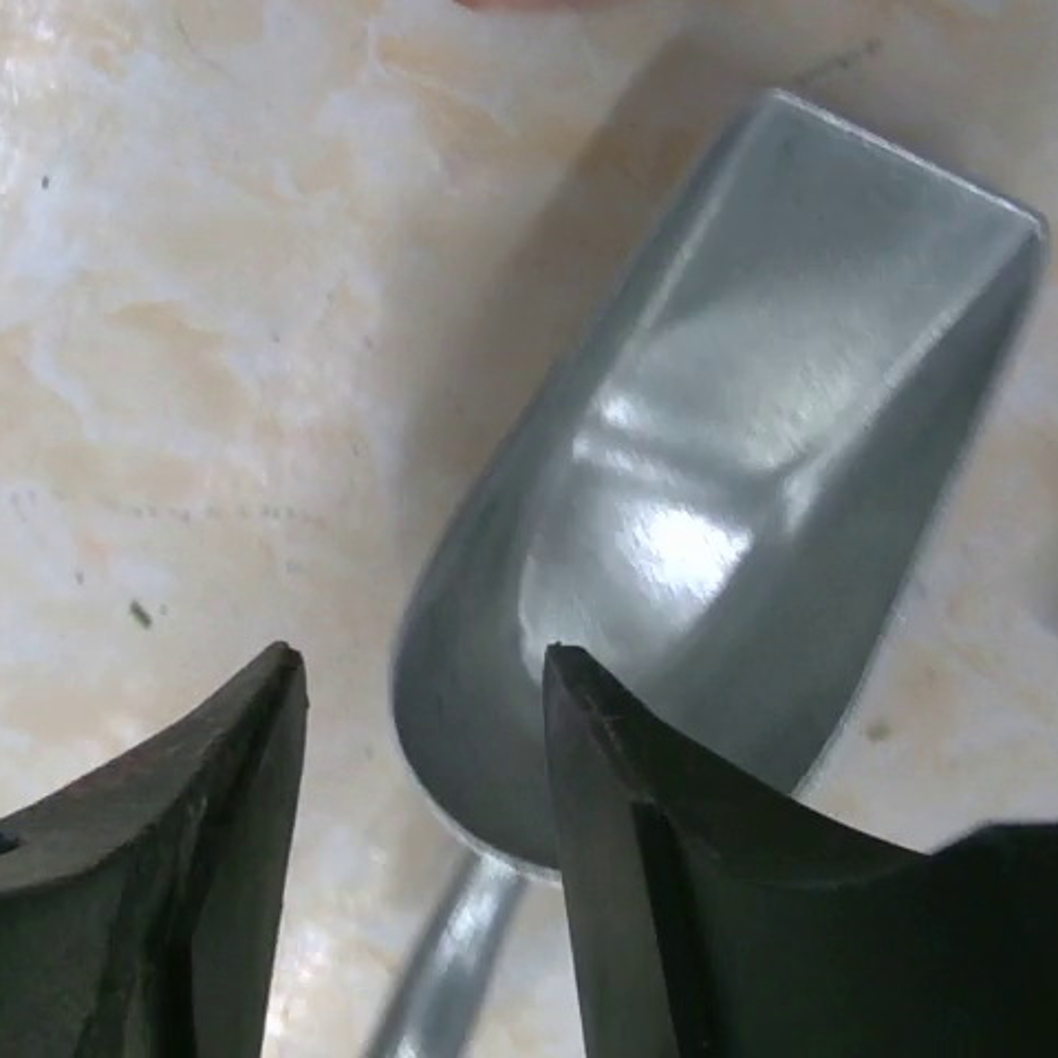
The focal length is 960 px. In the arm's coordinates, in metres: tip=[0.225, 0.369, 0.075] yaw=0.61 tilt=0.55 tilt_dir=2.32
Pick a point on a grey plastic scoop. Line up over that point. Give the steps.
Grey plastic scoop: pixel (686, 530)
Going straight down, the gripper lands at: (453, 566)
Offset right in the picture ≈ 0.047 m
Offset up in the picture ≈ 0.008 m
Picture right, in the arm's axes = (cos(yaw), sin(yaw)) = (cos(0.61), sin(0.61)) = (0.820, 0.573)
Picture up, in the arm's axes = (-sin(yaw), cos(yaw)) = (-0.573, 0.820)
Move = offset right × picture right + offset up × picture up = 0.047 × (0.820, 0.573) + 0.008 × (-0.573, 0.820) = (0.034, 0.033) m
Target = tip + move = (0.225, 0.369) + (0.034, 0.033) = (0.259, 0.402) m
Distance to move = √(0.034² + 0.033²) = 0.047 m
Lined up to begin with (within 0.02 m)? 0.047 ≥ 0.02, so no
